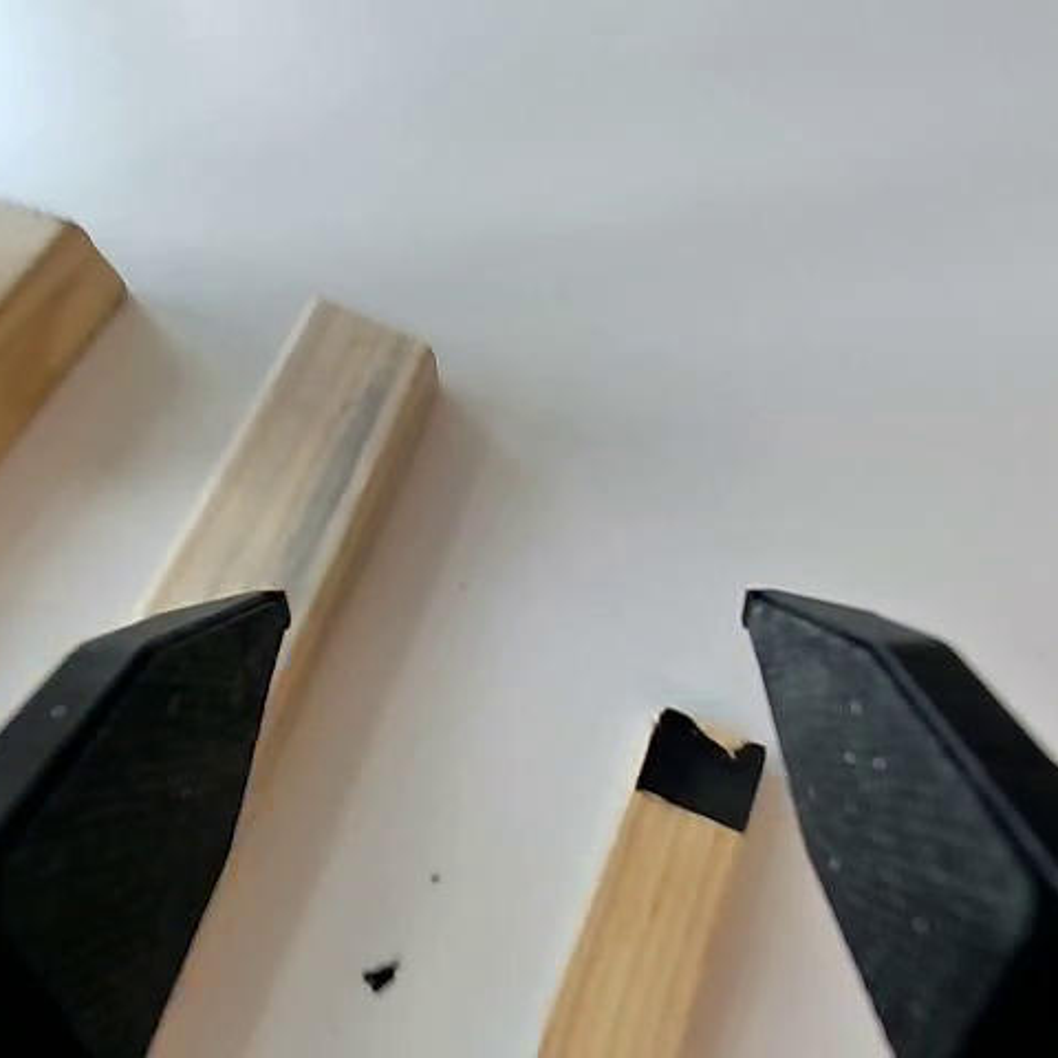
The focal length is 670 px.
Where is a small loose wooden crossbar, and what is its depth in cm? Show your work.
Location: (655, 904)
Endpoints: (600, 881), (715, 922)
Apparent size = √((715 − 600)² + (922 − 881)²) = 122 px
True size ≈ 2.5 cm
Depth = focal length × true size / apparent size = 670 × 2.5 / 122 = 13.7 cm
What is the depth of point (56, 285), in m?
0.17
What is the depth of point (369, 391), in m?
0.17
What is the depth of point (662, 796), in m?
0.14
